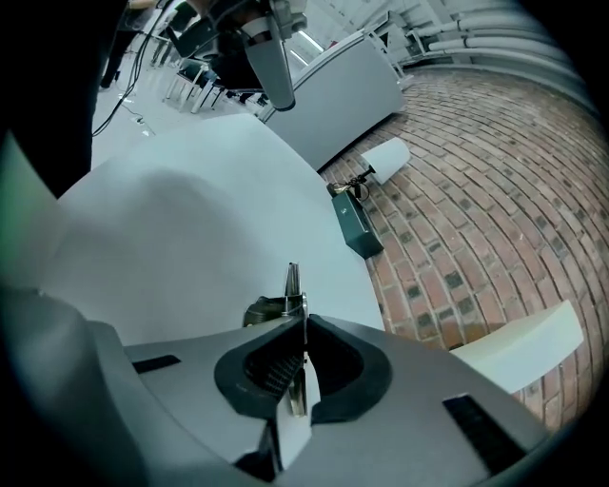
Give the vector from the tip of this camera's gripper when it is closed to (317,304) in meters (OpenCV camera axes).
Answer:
(0.024, 0.037, 0.095)

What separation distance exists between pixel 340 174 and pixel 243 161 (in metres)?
0.79

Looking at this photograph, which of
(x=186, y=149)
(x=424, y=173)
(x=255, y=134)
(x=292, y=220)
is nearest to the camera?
(x=186, y=149)

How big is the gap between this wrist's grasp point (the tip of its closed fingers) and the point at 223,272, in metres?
0.08

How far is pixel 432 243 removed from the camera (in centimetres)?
35.5

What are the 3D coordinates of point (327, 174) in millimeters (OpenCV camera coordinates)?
(165, -518, 1004)

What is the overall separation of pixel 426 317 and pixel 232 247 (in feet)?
1.53

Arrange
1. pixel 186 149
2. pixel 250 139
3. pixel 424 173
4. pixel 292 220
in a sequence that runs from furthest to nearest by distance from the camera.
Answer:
pixel 424 173 > pixel 250 139 > pixel 292 220 > pixel 186 149

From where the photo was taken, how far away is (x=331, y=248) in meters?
0.33

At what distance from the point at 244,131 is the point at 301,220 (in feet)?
1.00

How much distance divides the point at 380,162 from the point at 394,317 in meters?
0.57

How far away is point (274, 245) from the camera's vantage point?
199 millimetres

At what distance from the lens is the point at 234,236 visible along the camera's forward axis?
0.16 meters

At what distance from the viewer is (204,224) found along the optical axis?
0.13m

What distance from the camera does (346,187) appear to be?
2.051 feet

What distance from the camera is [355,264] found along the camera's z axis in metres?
0.40

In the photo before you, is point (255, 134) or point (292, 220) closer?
point (292, 220)

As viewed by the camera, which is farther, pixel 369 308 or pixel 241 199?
pixel 369 308

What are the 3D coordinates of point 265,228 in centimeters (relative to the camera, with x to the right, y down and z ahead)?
(-5.9, -2.2, 20.2)

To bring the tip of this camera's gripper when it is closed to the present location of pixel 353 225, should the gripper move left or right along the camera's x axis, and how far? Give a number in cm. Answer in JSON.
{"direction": "right", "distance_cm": 15.7}

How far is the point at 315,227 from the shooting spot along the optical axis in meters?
0.33

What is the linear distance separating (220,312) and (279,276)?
0.08 m

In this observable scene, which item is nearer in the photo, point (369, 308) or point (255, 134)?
point (369, 308)

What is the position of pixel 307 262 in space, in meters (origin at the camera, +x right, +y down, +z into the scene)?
(0.003, 0.032, 0.237)

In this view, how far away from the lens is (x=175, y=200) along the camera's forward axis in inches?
4.59

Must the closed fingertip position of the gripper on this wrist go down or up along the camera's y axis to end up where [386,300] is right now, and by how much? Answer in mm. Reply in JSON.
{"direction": "down", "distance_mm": 120}

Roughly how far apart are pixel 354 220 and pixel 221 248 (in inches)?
15.76
